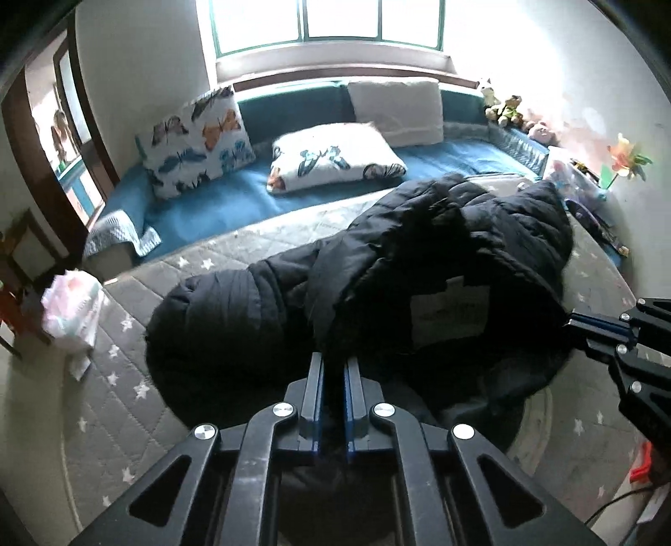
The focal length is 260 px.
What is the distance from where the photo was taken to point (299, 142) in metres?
1.17

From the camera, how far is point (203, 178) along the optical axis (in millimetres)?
1245

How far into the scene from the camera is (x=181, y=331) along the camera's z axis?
175 millimetres

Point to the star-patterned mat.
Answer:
(126,399)

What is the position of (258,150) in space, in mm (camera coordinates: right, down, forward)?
(-472, -816, 1322)

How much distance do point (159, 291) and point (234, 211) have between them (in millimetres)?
759

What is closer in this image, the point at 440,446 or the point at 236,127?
the point at 440,446

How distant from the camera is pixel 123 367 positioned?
286 mm

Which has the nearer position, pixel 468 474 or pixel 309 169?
pixel 468 474

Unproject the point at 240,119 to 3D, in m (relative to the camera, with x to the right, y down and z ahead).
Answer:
(-0.543, -0.934, 1.130)

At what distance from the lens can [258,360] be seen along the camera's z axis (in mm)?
188

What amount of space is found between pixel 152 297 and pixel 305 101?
138.9cm

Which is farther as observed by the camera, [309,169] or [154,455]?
[309,169]

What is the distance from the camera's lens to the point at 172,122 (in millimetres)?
988

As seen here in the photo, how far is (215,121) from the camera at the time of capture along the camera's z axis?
1.08 meters

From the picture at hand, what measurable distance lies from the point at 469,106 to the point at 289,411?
2368 millimetres

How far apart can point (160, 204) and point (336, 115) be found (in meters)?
1.17

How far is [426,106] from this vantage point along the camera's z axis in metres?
1.36
